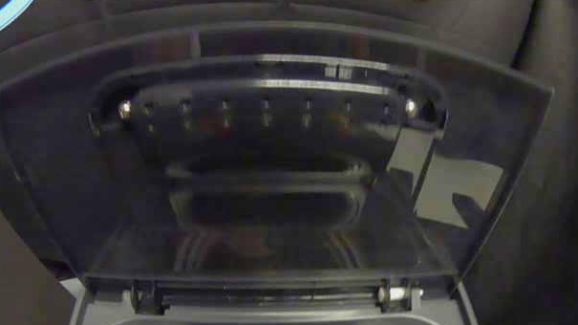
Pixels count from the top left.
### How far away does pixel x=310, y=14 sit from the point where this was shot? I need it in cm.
53.3 centimetres

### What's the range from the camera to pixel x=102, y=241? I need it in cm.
22.2 centimetres

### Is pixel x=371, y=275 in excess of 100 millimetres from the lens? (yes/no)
Yes

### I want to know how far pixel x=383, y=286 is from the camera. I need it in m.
0.249 metres

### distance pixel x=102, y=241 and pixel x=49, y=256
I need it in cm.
84.6 centimetres

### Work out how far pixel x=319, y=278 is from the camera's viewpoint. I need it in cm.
24.8 centimetres

